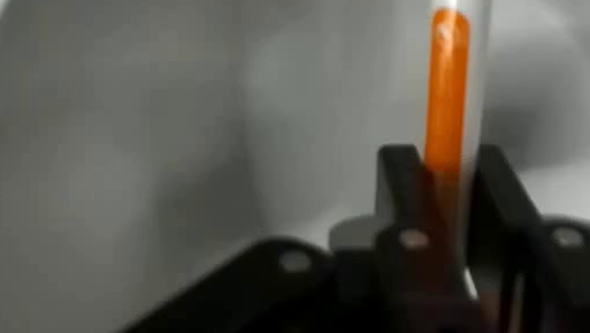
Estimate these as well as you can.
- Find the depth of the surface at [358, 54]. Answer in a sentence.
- Looking through the camera, the surface at [358, 54] is about 0.187 m away.
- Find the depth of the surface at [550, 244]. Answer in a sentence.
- Looking through the camera, the surface at [550, 244] is about 0.127 m away.
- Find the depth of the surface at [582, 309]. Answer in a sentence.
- Looking through the camera, the surface at [582, 309] is about 0.106 m away.
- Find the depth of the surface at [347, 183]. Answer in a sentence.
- Looking through the camera, the surface at [347, 183] is about 0.197 m away.
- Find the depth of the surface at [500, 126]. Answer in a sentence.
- Looking through the camera, the surface at [500, 126] is about 0.195 m away.
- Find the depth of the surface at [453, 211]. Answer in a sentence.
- Looking through the camera, the surface at [453, 211] is about 0.158 m away.
